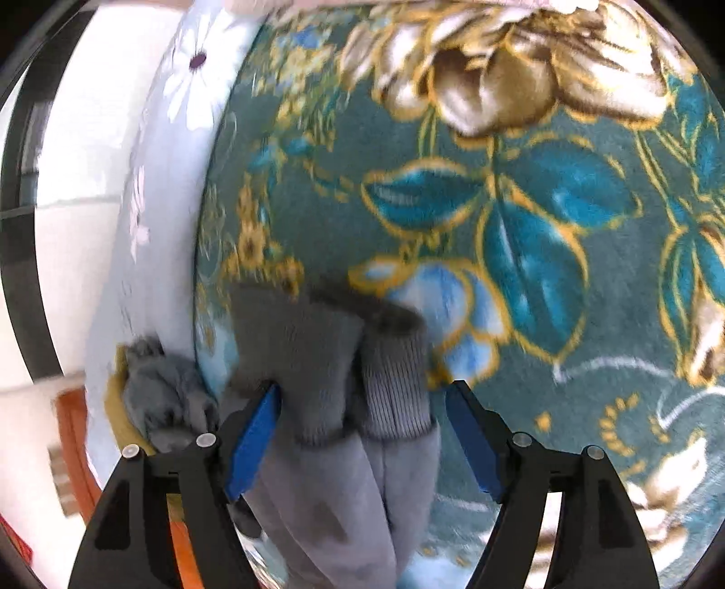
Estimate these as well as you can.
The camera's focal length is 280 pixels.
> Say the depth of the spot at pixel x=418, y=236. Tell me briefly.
About 122 millimetres.
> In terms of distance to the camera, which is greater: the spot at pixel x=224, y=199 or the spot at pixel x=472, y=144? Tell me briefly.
The spot at pixel x=224, y=199, by depth.
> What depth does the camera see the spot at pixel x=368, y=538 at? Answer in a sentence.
The depth is 116 millimetres.
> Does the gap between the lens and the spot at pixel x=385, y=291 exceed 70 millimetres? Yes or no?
yes
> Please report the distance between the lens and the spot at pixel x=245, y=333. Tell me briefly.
About 129 millimetres.
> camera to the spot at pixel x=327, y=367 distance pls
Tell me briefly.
108 millimetres.
